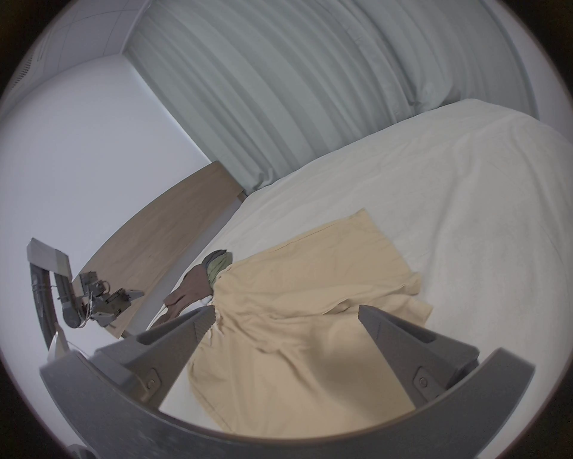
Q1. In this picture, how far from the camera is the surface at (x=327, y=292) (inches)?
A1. 7.4in

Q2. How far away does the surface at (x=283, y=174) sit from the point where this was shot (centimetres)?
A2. 127.1cm

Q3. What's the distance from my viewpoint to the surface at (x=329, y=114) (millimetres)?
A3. 851mm

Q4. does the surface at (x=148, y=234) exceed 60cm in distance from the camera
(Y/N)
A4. Y

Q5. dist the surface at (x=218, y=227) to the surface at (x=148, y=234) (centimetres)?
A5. 51.7cm

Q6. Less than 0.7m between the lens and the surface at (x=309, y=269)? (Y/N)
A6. Y

